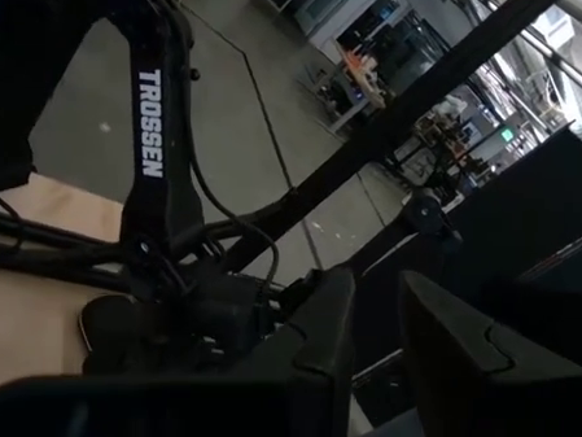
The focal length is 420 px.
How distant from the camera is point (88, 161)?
221.4 centimetres

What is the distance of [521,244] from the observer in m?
1.920

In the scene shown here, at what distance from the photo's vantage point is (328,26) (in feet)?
19.581

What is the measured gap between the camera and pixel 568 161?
6.049 feet

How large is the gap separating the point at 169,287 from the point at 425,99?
38.3cm

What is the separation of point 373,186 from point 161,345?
5.099 metres

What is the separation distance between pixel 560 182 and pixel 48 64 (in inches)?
81.62

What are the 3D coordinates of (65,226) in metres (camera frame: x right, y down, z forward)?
(-0.337, 0.012, 0.672)

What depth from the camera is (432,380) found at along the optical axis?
0.253 ft

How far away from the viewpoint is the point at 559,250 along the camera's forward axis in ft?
5.884

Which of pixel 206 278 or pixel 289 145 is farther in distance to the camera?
pixel 289 145

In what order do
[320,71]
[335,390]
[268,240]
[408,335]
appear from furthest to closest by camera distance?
[320,71]
[268,240]
[408,335]
[335,390]

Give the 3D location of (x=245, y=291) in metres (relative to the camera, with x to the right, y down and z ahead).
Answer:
(-0.045, 0.074, 0.434)

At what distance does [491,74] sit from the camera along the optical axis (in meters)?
5.028

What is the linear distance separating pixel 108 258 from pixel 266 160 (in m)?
3.144

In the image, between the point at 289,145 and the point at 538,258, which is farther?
the point at 289,145

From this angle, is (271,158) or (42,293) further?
(271,158)

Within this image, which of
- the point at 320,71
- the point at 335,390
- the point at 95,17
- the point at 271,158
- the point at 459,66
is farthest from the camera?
the point at 320,71

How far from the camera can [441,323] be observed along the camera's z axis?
0.072m

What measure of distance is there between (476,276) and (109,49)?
282.6 cm

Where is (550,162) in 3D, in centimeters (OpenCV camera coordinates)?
(125.7, -27.1, 190.2)

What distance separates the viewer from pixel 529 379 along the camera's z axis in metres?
0.051

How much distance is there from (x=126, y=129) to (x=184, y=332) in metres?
2.439
